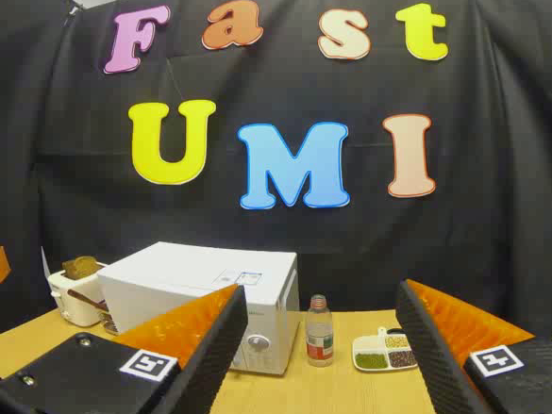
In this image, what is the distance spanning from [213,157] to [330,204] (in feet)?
1.38

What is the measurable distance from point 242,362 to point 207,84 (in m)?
0.94

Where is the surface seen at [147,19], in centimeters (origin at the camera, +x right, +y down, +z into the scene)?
(-57.2, -82.8, 93.2)

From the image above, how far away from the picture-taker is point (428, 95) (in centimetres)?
85.7

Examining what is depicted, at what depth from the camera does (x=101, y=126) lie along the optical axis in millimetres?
977

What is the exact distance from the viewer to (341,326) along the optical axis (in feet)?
2.46

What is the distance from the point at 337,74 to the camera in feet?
2.92

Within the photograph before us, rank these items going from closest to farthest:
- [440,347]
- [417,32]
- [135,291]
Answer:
[440,347], [135,291], [417,32]

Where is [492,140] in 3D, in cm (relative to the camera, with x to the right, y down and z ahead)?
(73.2, -23.6, 81.2)

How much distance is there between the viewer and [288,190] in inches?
37.67

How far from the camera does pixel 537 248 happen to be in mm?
586

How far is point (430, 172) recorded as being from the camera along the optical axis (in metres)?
0.89

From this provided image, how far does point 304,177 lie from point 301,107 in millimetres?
257

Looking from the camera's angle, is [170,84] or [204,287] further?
[170,84]

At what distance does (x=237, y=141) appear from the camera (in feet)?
3.13

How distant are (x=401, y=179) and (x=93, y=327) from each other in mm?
1056

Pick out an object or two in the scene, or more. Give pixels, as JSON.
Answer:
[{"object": "microwave oven", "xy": [203, 288]}]

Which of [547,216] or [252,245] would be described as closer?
[547,216]
